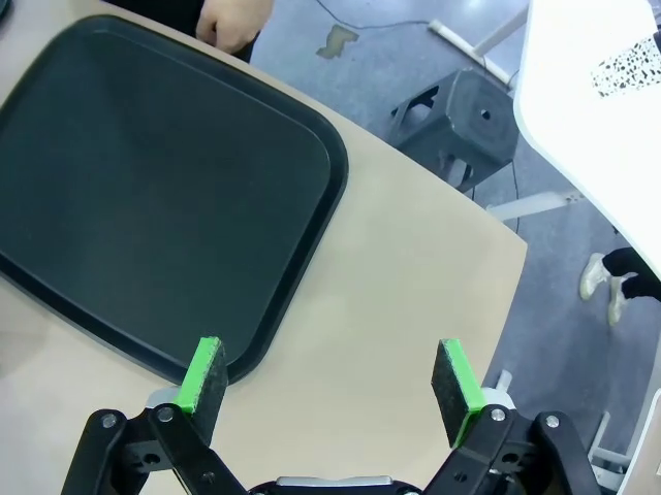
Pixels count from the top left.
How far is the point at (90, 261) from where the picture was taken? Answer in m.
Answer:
Approximately 0.270 m.
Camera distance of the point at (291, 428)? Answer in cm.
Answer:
31.2 cm or so.
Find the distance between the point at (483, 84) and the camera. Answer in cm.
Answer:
I'd estimate 99.8 cm.
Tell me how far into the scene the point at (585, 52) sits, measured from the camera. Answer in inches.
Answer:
I'd say 20.3 in.
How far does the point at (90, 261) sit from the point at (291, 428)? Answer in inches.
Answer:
The distance is about 9.0 in.
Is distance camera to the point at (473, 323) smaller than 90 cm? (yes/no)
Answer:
yes
